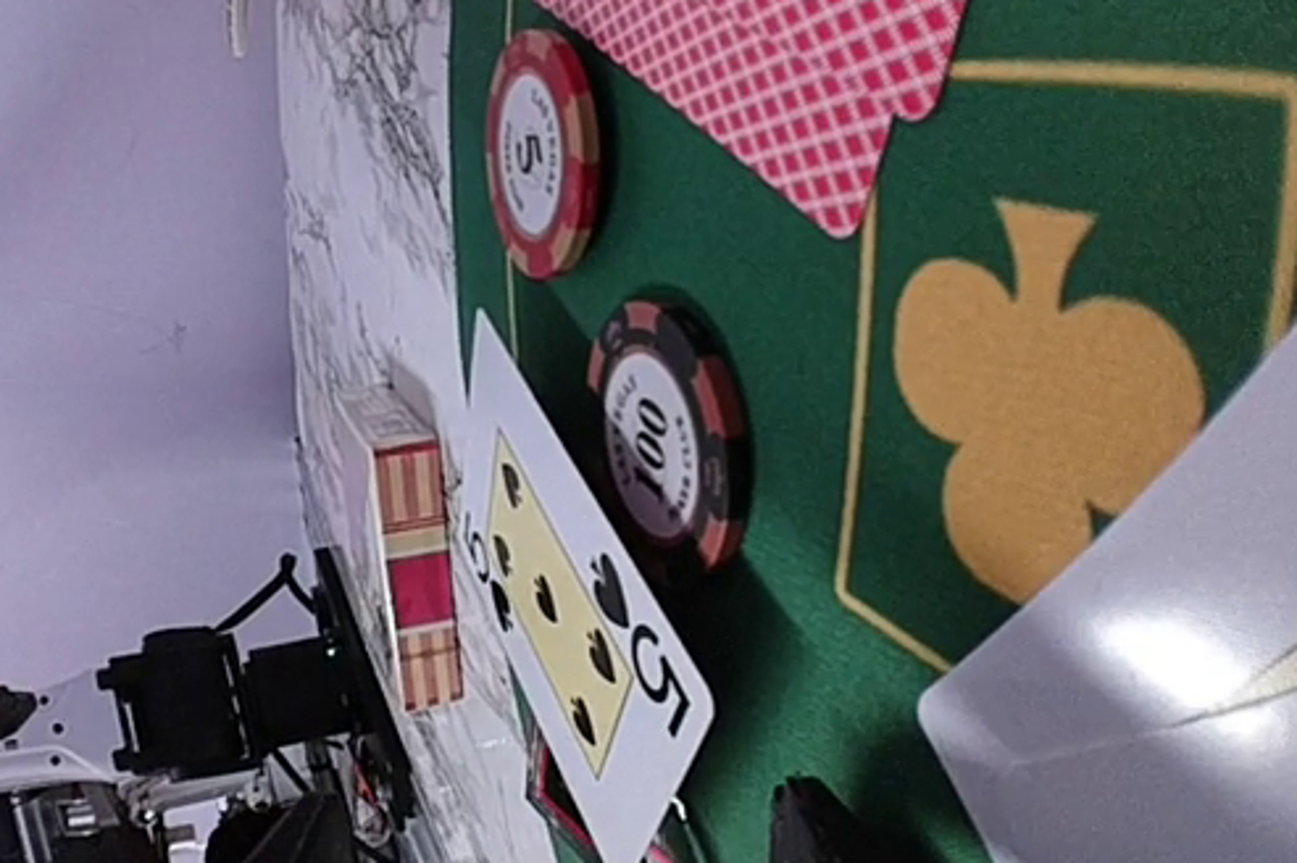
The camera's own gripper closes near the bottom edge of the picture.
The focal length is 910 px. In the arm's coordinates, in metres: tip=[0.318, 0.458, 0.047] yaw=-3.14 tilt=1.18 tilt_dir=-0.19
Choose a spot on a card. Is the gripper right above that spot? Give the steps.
Card: at (614, 690)
Going straight down, the gripper lands at: (790, 757)
Gap right in the picture ~ -0.028 m
Gap up in the picture ~ -0.004 m
Picture right, in the arm's axes = (cos(yaw), sin(yaw)) = (cos(-3.14), sin(-3.14)) = (-1.000, -0.002)
Picture up, in the arm's axes = (-sin(yaw), cos(yaw)) = (0.002, -1.000)
Move = gap right * picture right + gap up * picture up = -0.028 * (-1.000, -0.002) + (-0.004) * (0.002, -1.000) = (0.028, 0.004) m
Goal = tip + move = (0.318, 0.458) + (0.028, 0.004) = (0.346, 0.462) m
Distance to move = sqrt(0.028**2 + 0.004**2) = 0.028 m
Lined up (within 0.02 m)? 0.028 >= 0.02, so no
